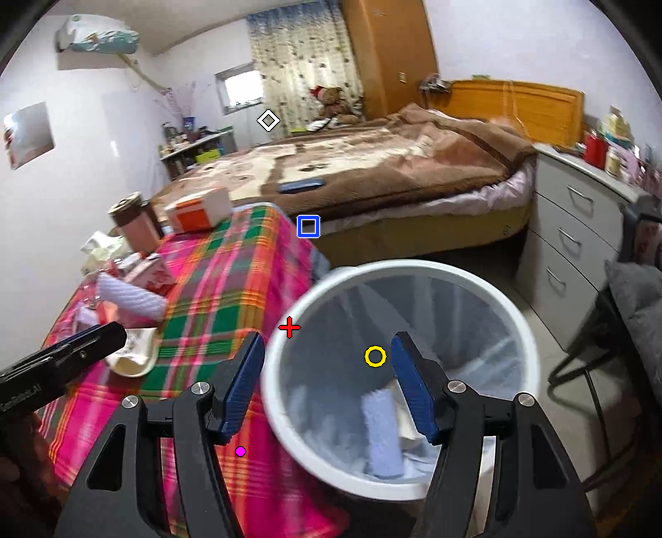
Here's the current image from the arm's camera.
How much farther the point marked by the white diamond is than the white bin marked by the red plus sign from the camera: 2.040 m.
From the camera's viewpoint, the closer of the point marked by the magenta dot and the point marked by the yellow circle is the point marked by the magenta dot.
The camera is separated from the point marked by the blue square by 0.652 m.
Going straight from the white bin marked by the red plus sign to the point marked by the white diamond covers 2.691 m.
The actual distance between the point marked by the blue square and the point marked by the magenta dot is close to 0.565 m.
